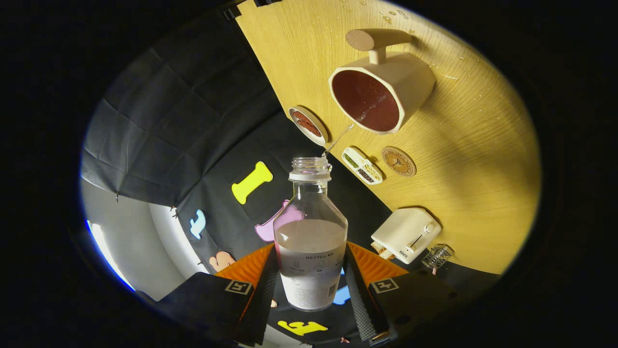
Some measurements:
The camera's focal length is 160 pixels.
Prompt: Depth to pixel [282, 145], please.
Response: 902 mm

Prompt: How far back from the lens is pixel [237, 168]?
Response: 939 mm

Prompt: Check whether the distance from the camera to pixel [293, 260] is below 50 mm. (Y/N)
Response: N

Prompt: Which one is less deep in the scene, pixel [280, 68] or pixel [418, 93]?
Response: pixel [418, 93]

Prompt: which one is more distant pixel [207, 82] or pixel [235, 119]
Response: pixel [235, 119]

